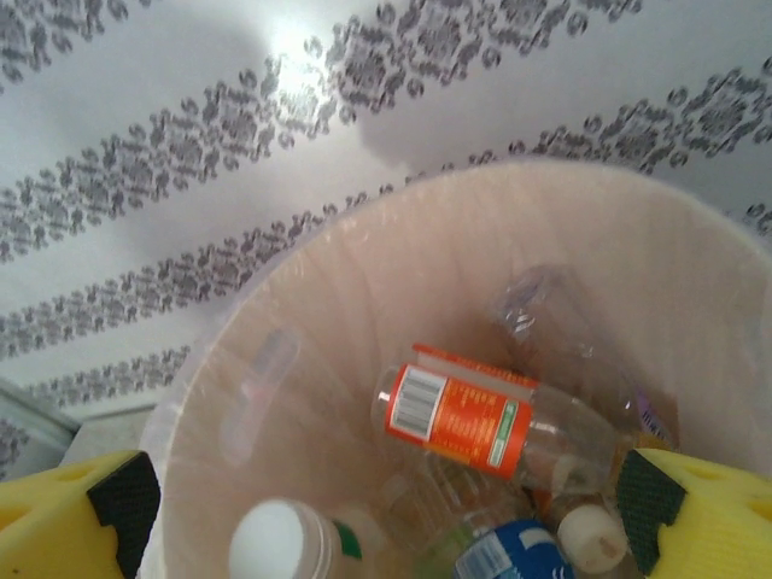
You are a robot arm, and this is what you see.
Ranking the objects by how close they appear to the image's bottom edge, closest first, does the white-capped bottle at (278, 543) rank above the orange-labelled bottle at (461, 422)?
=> yes
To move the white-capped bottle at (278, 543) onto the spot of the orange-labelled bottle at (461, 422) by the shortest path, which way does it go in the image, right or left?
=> right
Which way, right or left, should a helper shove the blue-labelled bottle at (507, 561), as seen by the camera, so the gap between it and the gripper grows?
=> right
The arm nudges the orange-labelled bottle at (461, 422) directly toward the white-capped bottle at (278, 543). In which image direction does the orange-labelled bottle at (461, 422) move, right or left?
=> left
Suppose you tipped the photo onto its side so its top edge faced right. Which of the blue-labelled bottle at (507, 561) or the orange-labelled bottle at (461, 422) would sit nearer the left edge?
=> the blue-labelled bottle
